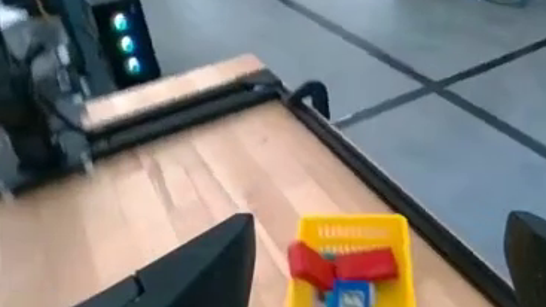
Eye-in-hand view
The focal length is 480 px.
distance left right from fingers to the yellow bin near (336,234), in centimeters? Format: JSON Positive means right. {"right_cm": -1.6}
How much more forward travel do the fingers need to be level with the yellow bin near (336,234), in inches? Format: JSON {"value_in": 14.3}
